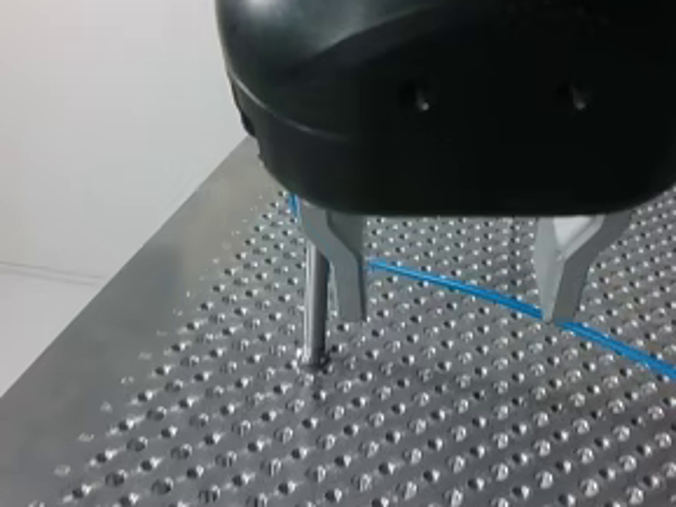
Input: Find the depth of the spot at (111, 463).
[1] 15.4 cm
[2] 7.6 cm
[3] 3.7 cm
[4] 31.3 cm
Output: 4
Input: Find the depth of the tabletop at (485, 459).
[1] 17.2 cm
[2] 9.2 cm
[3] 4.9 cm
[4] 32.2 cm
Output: 4
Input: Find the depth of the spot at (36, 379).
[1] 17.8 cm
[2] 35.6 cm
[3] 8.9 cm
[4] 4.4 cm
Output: 2
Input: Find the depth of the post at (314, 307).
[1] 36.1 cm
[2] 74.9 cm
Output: 1
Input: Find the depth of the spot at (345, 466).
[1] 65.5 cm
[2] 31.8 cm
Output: 2
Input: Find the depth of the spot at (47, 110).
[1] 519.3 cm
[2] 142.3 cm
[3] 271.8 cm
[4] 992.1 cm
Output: 2
